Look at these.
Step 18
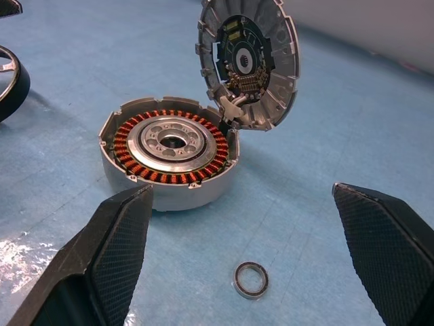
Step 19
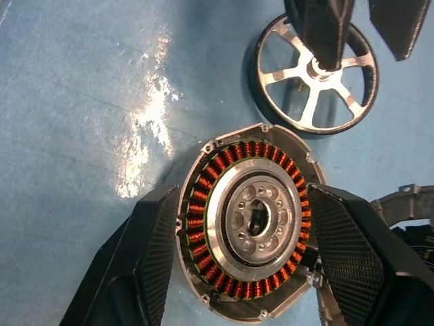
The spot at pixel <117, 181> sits 13.7 centimetres from the camera.
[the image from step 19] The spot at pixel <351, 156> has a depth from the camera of 21.4 centimetres.
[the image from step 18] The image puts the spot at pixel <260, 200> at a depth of 22.0 centimetres.
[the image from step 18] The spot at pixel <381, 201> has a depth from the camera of 7.7 centimetres.
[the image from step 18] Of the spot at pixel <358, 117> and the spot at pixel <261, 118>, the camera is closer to the spot at pixel <261, 118>.
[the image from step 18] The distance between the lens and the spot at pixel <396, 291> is 6.8 centimetres.
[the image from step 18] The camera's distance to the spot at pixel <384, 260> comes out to 7.4 centimetres.
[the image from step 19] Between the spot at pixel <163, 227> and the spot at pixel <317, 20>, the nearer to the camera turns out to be the spot at pixel <163, 227>.
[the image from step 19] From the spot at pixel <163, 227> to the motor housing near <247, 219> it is 6.7 centimetres.
